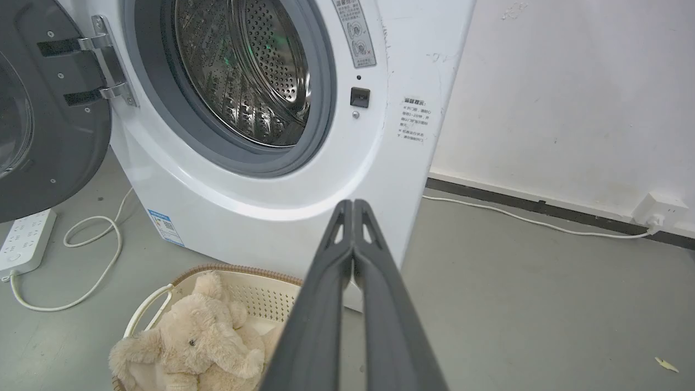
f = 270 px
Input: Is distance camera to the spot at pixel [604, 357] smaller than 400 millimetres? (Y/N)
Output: N
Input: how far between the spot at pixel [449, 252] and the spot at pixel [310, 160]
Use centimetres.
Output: Looks like 53.5 centimetres.
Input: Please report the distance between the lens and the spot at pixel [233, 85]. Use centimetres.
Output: About 50.8 centimetres.
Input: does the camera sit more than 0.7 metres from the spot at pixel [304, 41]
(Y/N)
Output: N
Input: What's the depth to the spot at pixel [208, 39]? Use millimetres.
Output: The camera is 471 millimetres from the spot at pixel [208, 39].
